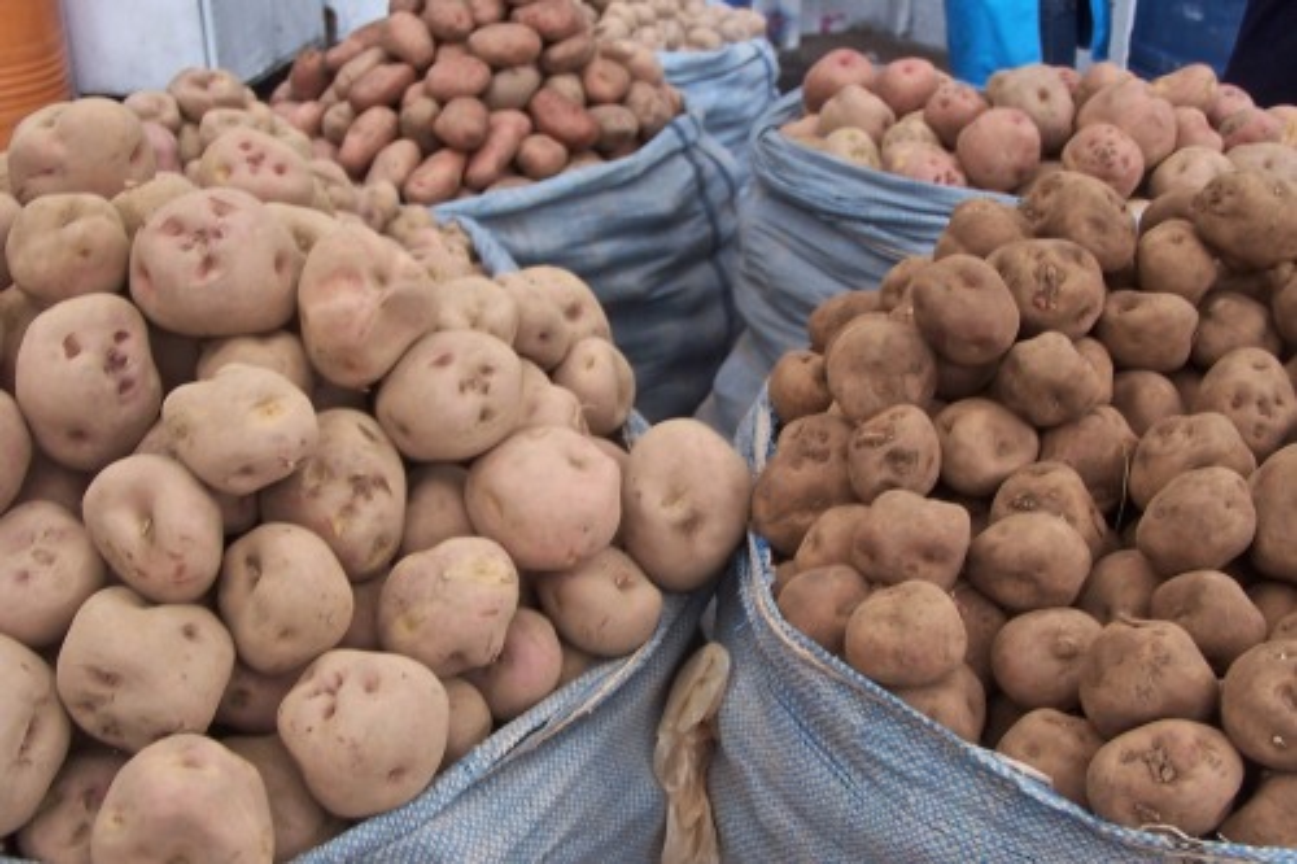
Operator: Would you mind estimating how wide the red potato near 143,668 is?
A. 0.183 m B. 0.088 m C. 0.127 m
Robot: B. 0.088 m
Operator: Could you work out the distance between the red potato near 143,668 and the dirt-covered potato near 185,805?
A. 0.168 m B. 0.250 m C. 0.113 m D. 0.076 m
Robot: D. 0.076 m
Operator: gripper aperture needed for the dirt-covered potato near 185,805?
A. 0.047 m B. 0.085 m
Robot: B. 0.085 m
